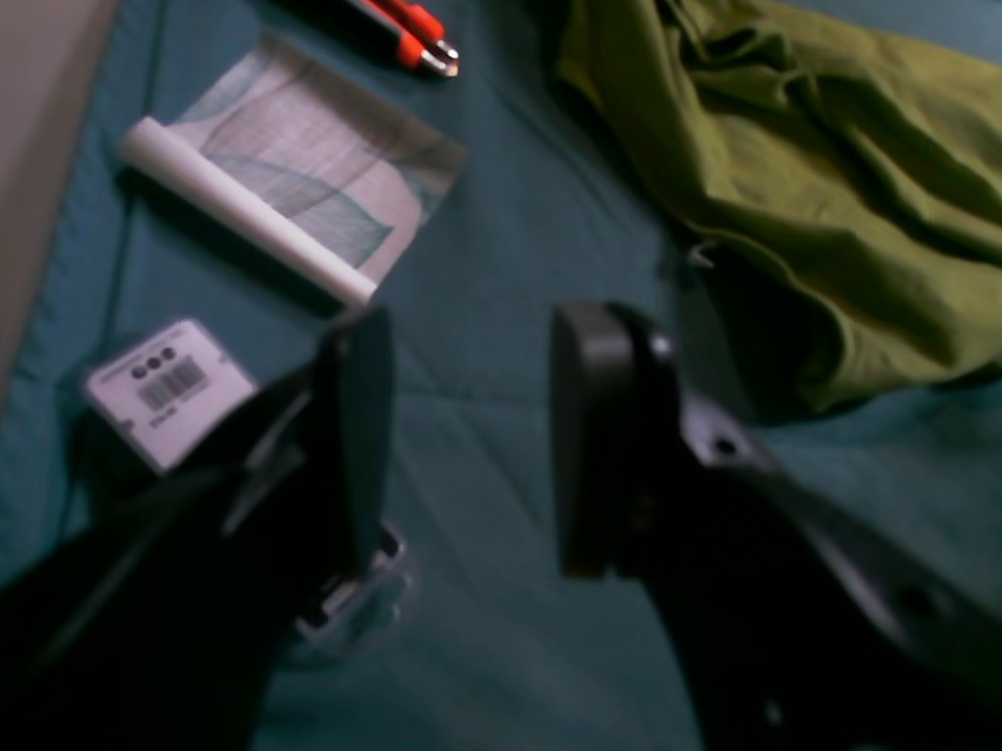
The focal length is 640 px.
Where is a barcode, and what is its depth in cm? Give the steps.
Position in the image: (184, 375)
Opposite edges: (145, 403), (197, 367)
Span in the image = √((197 - 145)² + (403 - 367)²) = 63 px
Real span ≈ 2.2 cm
Depth = focal length × real span / span in the image = 640 × 2.2 / 63 = 22.3 cm
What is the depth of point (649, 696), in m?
0.262
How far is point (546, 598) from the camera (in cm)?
26.5
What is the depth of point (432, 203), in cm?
31.1
